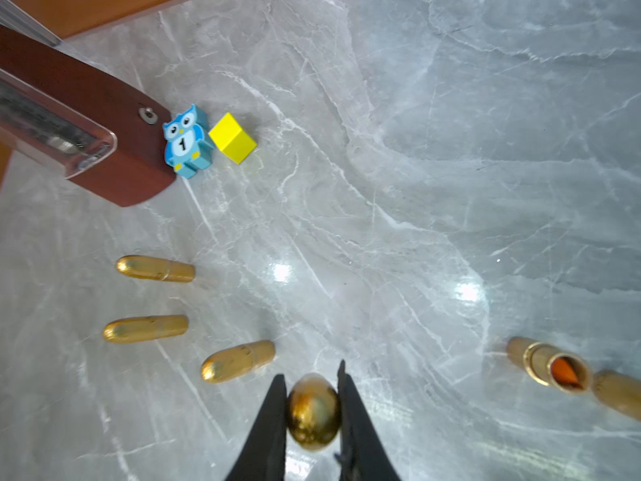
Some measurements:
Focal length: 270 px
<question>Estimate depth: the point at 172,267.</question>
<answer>Somewhere near 25.1 centimeters.</answer>
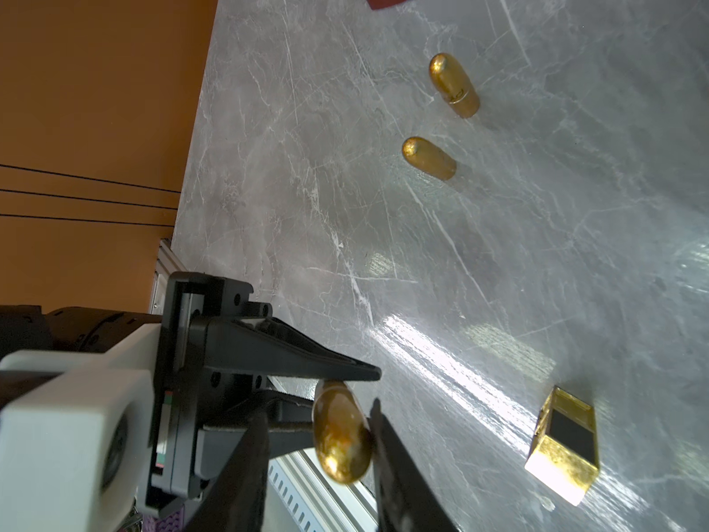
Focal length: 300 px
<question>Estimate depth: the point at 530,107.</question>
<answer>Somewhere near 23.1 centimeters.</answer>
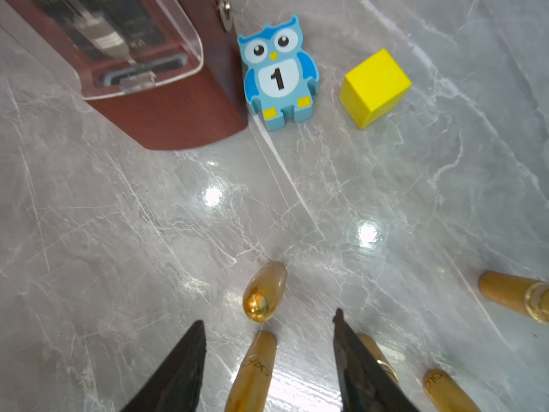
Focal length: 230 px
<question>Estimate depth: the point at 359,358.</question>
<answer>Somewhere near 7.5 centimeters.</answer>
